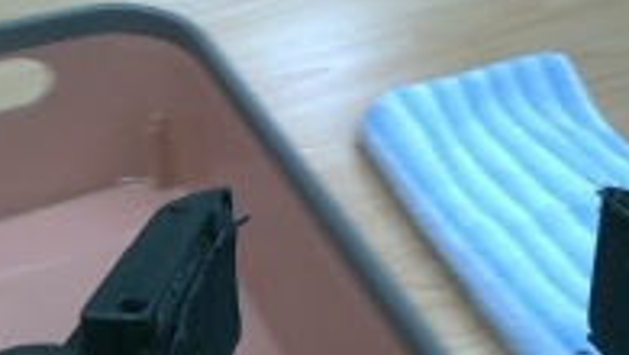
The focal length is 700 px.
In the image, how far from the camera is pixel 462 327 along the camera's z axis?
287 mm

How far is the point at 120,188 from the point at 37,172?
0.04 metres

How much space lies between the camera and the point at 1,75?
0.38m

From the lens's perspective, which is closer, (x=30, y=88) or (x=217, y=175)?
(x=217, y=175)

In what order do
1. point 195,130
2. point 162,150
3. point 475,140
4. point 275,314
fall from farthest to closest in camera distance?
point 475,140, point 162,150, point 195,130, point 275,314

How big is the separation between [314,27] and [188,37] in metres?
0.18

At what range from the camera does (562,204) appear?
0.31m

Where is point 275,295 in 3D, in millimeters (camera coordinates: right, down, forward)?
(-14, 44, 259)

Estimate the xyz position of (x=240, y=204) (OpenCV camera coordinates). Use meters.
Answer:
(-0.028, 0.011, 0.268)

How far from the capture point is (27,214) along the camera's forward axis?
311mm

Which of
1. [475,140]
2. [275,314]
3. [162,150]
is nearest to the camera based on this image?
[275,314]

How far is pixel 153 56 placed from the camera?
0.28 meters

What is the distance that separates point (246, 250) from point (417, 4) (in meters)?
0.26

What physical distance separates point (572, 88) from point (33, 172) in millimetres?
273

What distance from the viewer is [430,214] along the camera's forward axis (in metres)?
0.31

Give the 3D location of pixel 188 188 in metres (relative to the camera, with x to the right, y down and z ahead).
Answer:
(-0.056, 0.005, 0.318)

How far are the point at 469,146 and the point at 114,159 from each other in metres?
0.17

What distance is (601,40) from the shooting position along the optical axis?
0.46 meters

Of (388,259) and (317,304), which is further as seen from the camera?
(388,259)

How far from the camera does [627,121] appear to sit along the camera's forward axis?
396mm

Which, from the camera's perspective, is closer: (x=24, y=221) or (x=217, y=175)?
(x=217, y=175)

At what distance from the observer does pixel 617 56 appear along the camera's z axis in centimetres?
44.3

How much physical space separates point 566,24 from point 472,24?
68 mm
